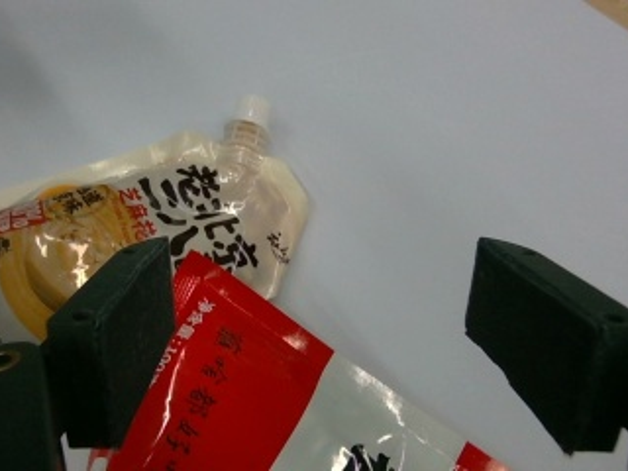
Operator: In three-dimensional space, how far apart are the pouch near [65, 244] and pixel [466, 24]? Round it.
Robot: 0.28 meters
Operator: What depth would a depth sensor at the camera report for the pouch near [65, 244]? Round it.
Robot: 0.15 meters
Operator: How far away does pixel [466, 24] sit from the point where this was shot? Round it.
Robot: 0.30 meters
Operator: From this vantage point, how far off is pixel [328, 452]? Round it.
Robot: 0.14 meters
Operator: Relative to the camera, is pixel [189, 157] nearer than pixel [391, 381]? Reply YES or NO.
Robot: NO
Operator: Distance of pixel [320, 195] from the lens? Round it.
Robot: 0.21 meters
